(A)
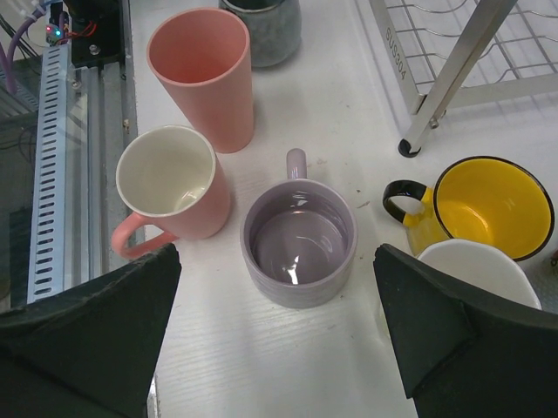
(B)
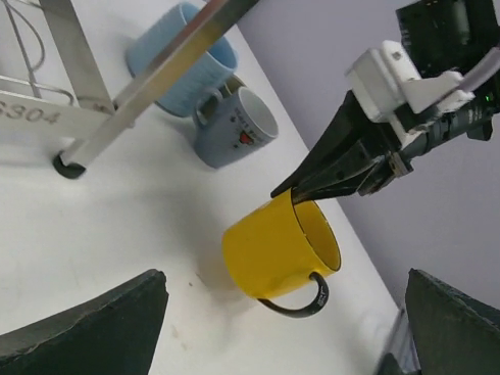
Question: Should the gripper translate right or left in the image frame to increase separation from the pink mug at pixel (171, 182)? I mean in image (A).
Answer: right

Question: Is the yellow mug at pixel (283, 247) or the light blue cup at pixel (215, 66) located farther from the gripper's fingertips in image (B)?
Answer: the light blue cup

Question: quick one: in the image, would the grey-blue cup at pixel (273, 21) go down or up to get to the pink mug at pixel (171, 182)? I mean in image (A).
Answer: down

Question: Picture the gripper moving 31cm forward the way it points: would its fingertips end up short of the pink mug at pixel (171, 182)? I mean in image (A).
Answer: no

